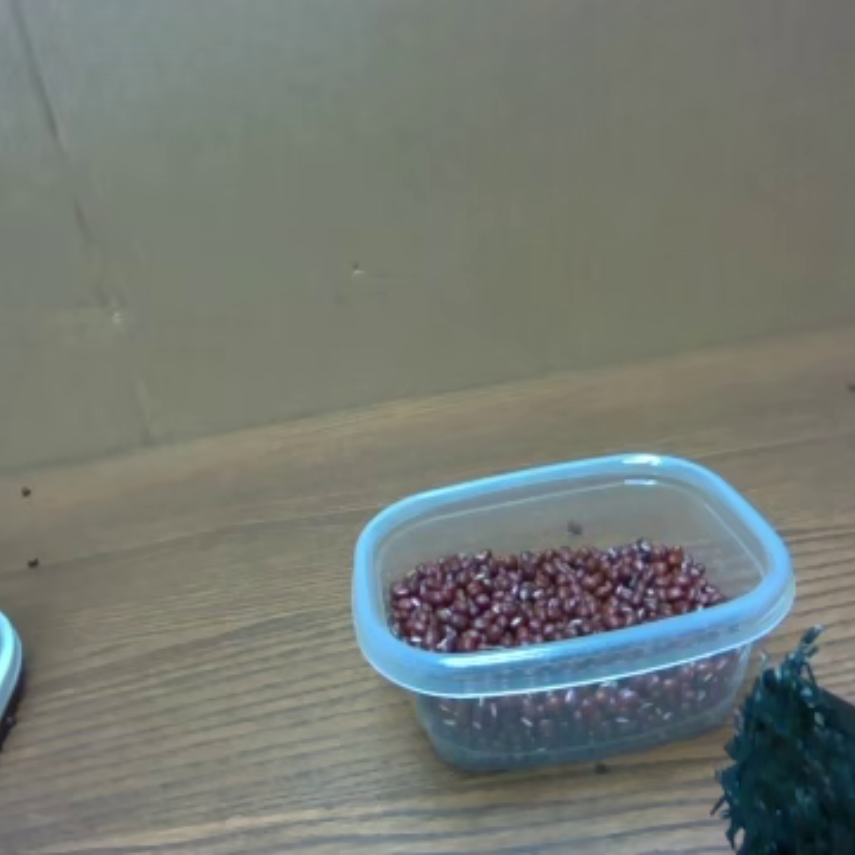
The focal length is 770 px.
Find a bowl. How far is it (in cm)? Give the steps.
Position in the image: (659, 668)
Edge pixels: (361, 649), (791, 574)
Size in the image = √((791 − 361)² + (649 − 574)²) = 436 px
Actual size ≈ 14.7 cm
Depth = focal length × actual size / size in the image = 770 × 14.7 / 436 = 26.0 cm
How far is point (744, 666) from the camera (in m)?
0.270
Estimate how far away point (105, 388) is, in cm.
61.8
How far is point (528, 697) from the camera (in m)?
0.261
